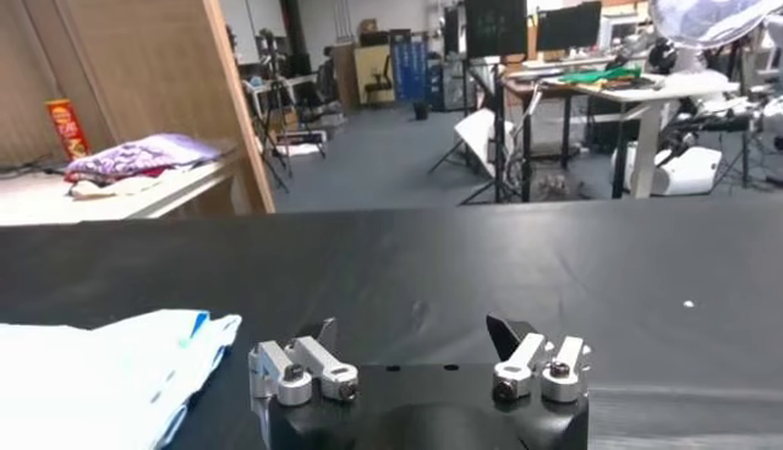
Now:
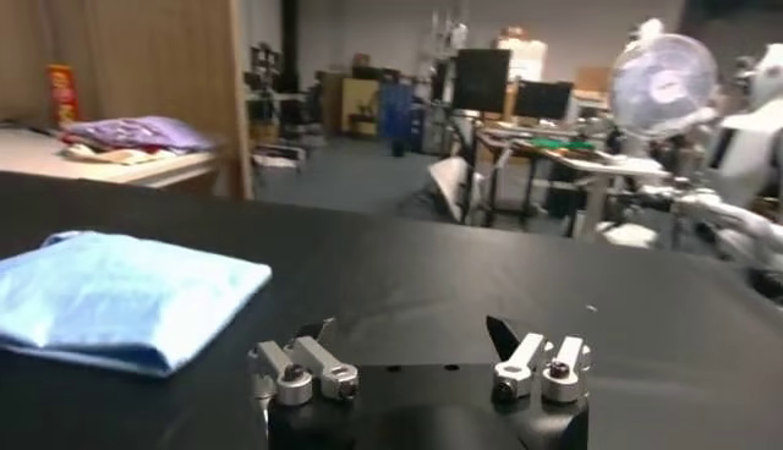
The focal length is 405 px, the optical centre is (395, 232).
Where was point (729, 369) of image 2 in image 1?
out of view
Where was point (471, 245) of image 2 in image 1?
[504, 227]
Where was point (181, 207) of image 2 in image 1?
[184, 234]
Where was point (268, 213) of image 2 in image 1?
[274, 225]
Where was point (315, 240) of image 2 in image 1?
[322, 252]
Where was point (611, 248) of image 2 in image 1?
[668, 204]
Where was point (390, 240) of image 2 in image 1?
[407, 237]
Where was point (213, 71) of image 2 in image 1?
[208, 74]
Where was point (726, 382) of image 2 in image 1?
out of view
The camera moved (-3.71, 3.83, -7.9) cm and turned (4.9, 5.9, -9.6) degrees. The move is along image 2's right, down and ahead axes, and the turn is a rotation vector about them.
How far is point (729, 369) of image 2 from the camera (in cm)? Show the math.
In image 1: out of view, so can't triangulate
Estimated depth ≈ 36.4 cm
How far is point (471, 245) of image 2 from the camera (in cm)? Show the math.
In image 1: (504, 227)
Lens distortion: small
Without the rotation = (504, 227) rotated by (-4.9, -5.9, 9.6) degrees = (457, 276)
Parallax in y = 276 - 245 = 31 px
Pixels from centre = 276 - 232 = 44 px
Depth = (focal length · move down - pixels from centre · move ahead) / parallax = (405 · 3.83 - 44 · (-7.9)) / 31 = (1551.15 - (-347.6)) / 31 = 1898.75 / 31 = 61.2 cm
